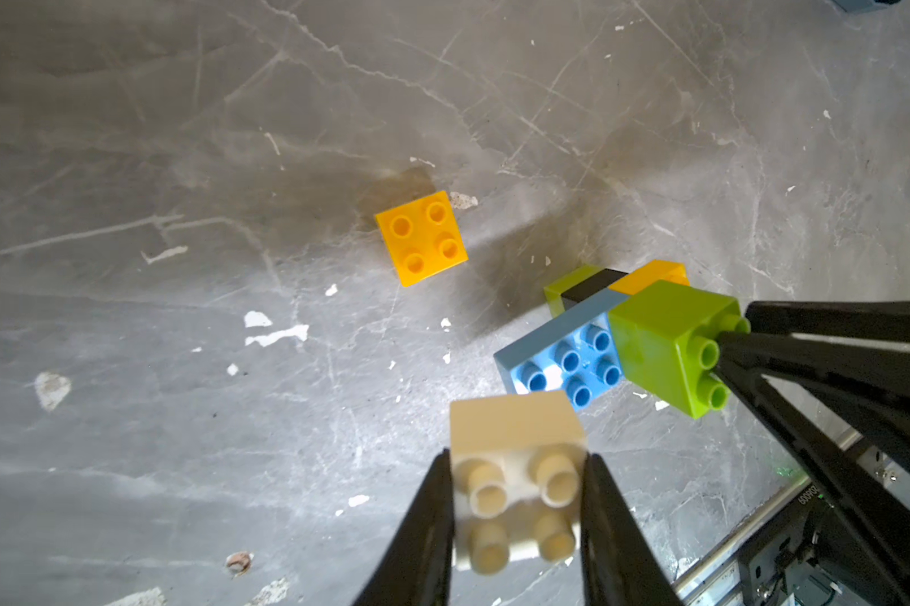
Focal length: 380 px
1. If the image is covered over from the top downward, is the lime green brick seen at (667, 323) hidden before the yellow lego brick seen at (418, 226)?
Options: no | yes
no
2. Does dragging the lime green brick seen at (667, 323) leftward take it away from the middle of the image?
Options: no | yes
no
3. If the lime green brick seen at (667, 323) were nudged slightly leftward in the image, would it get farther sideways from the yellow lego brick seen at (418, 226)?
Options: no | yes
no
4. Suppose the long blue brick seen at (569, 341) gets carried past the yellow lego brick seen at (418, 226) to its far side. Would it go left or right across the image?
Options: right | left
left
